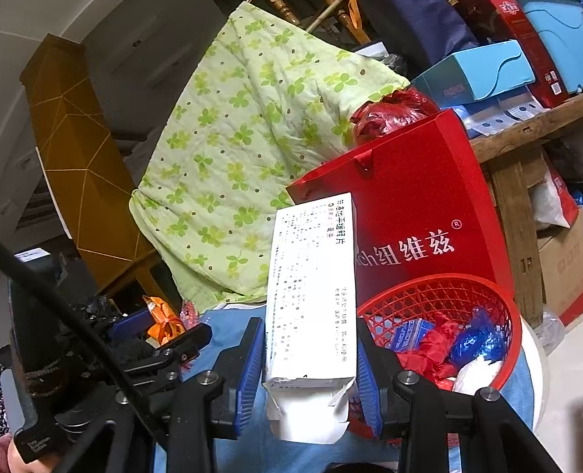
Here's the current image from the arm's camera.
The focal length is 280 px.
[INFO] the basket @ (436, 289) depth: 344 millimetres
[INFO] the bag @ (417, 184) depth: 316 millimetres
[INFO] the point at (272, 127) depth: 1039 millimetres
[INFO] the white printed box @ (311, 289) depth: 114 millimetres
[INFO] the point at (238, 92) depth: 1225 millimetres
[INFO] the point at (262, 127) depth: 1231 millimetres
